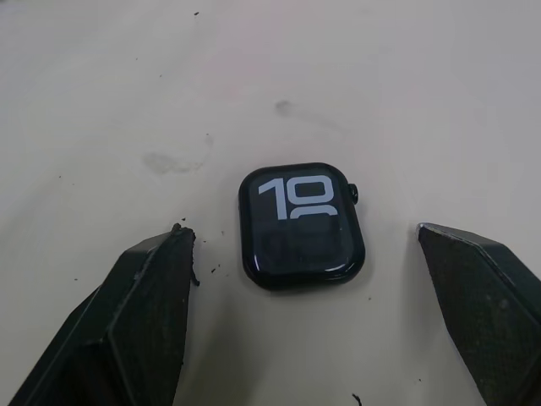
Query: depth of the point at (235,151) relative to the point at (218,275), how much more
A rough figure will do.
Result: 29 mm.
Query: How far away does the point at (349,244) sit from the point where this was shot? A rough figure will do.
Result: 99 mm.
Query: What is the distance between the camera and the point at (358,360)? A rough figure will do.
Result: 94 mm.
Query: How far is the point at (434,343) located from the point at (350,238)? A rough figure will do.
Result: 39 mm.
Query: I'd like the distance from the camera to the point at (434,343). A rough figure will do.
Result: 96 mm.
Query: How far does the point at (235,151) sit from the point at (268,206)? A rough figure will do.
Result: 39 mm.
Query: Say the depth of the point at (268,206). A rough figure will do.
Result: 107 mm.
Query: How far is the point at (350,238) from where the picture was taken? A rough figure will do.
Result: 100 mm.
